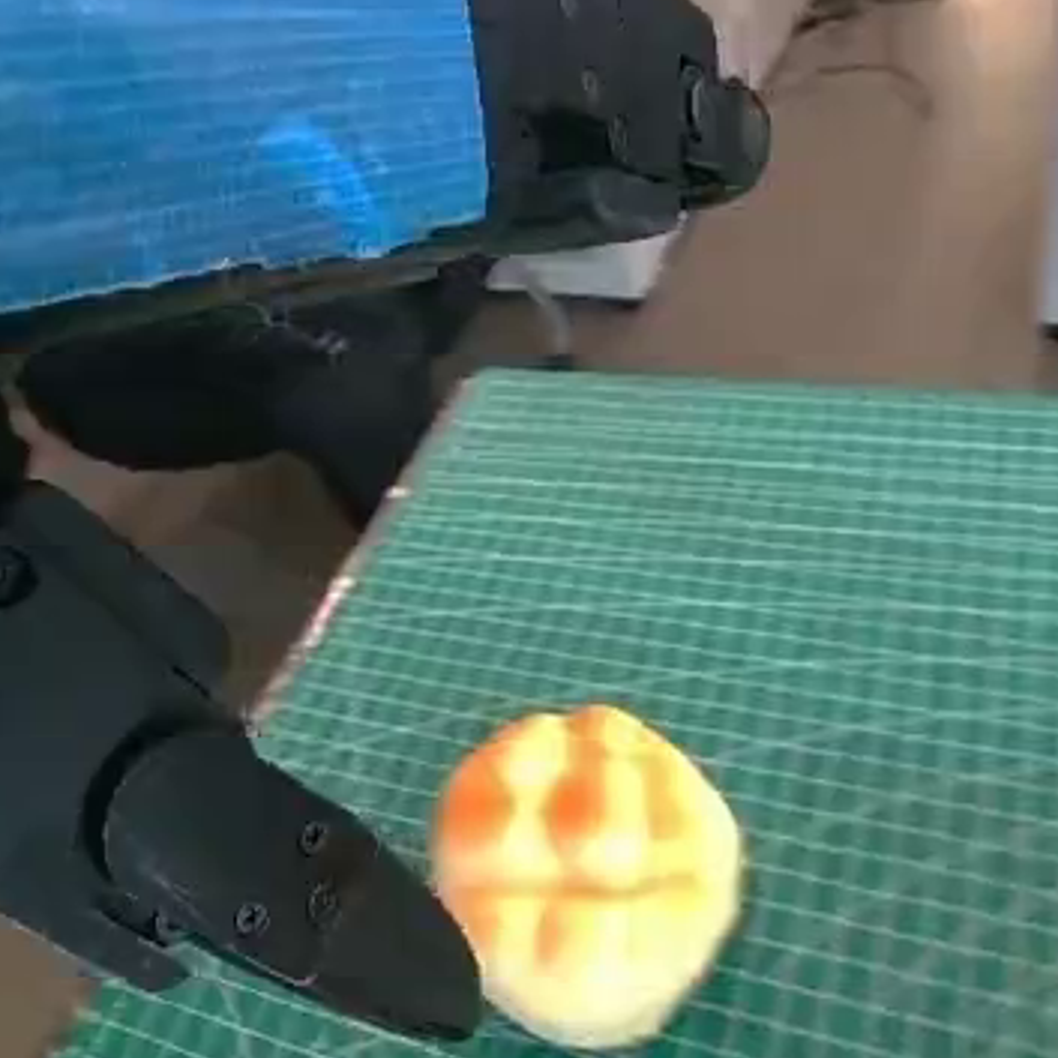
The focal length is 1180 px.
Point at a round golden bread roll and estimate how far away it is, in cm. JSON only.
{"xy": [588, 870], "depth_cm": 26.3}
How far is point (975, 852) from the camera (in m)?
0.291
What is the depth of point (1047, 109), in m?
1.941
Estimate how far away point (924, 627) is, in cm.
34.8
